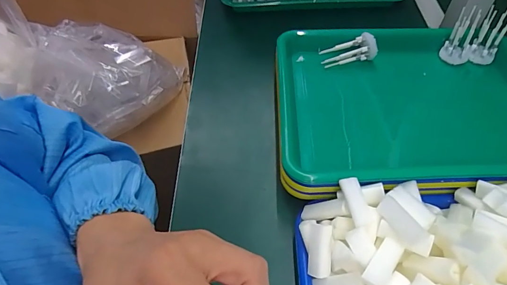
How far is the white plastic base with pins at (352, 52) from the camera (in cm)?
47.3
